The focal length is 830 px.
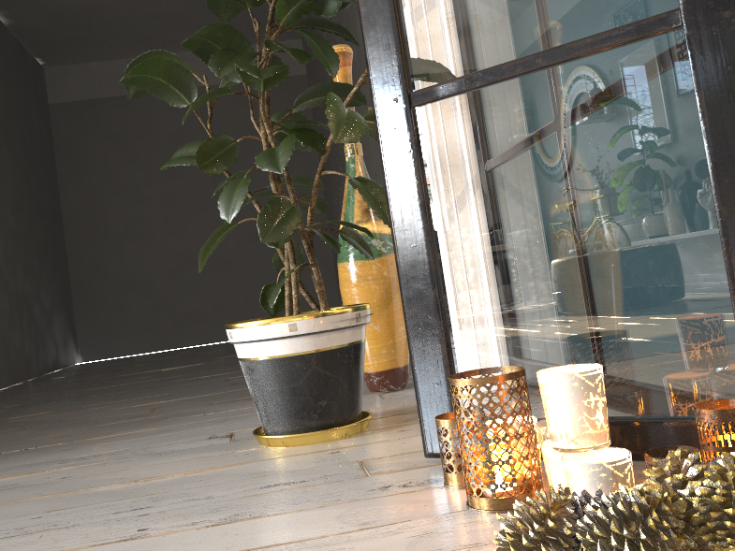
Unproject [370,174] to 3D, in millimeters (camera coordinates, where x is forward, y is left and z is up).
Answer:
(5292, -18, 650)

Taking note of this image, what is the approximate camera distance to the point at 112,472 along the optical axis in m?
1.88

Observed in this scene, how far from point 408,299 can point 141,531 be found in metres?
0.60

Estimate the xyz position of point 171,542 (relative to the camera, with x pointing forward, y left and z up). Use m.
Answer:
(1.25, 0.29, -0.40)

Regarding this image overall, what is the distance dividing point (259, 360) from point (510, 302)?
2.31ft

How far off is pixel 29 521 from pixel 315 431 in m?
0.63

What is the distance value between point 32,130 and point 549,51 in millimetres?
6967

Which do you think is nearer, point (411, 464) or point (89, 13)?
point (411, 464)

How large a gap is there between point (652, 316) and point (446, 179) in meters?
0.42

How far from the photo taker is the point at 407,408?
223cm

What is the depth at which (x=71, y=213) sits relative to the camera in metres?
8.17

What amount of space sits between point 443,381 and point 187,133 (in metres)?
7.32

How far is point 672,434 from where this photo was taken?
1.26m

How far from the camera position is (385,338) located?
257 cm

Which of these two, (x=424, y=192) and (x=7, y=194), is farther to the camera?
(x=7, y=194)

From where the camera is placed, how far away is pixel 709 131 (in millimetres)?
1197

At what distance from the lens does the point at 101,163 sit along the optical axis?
823 cm

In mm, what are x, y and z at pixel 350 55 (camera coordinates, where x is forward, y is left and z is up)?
(2651, 54, 713)

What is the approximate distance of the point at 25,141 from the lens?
23.3 feet

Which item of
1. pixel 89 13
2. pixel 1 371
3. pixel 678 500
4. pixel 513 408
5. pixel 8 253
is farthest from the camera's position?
pixel 89 13

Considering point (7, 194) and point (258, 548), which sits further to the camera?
point (7, 194)

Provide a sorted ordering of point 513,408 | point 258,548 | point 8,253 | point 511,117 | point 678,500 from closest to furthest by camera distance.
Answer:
point 678,500 < point 258,548 < point 513,408 < point 511,117 < point 8,253

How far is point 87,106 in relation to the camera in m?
8.22
